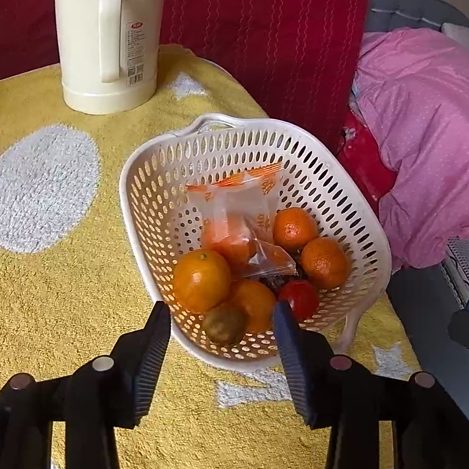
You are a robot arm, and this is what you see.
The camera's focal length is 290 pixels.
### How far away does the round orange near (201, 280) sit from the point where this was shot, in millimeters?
169 millimeters or so.

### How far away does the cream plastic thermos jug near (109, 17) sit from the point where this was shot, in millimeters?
182 millimeters or so.

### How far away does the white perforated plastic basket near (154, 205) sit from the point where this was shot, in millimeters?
220 millimeters or so.

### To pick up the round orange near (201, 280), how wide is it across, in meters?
roughly 0.037 meters

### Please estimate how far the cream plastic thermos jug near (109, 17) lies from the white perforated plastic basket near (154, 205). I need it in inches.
About 6.7 inches.

